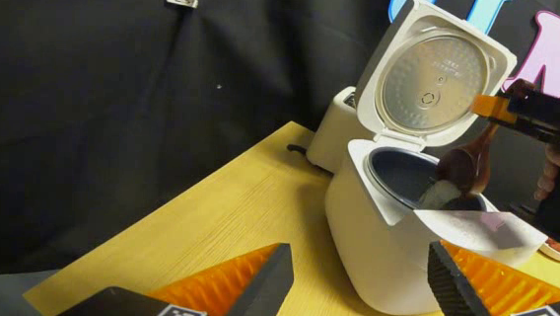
1. How far does the table at (198, 225) lie from the point of view of this shot?
43.4 centimetres
2. What's the z-distance of the spot at pixel (194, 217) from the camera?
44.6 centimetres
3. Depth reading at the spot at pixel (131, 5)?
61.7 centimetres
4. So how much further back is the spot at pixel (508, 83) than the spot at pixel (447, 140), then?
16.5 centimetres
5. How far is it from the table at (198, 225) over to the spot at pixel (89, 139)?
53.4 centimetres
6. How far is it from the spot at pixel (508, 83) over to the spot at pixel (194, 217)?
82.9 centimetres
7. Which is at a greater distance from the camera, the spot at pixel (284, 220) or the spot at pixel (89, 139)?
the spot at pixel (89, 139)
